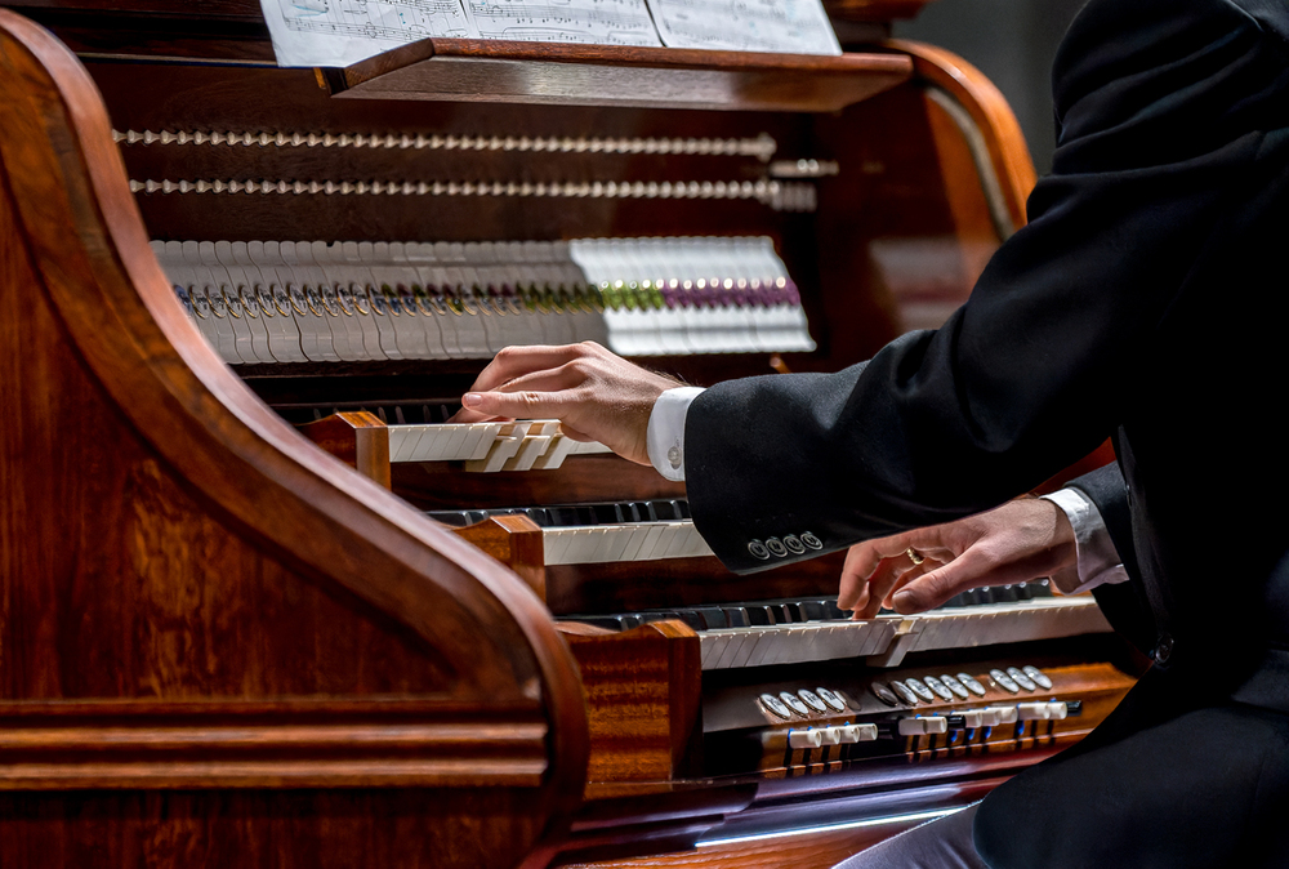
| sensor-to-wooden music desk shelf @ x=620, y=75 distance | 1.6 m. |
| dist the row of black keys @ x=793, y=610 to the row of white keys @ x=904, y=631 | 0.1 m. |
| lens-to-row of white keys @ x=904, y=631 distance | 1.6 m. |
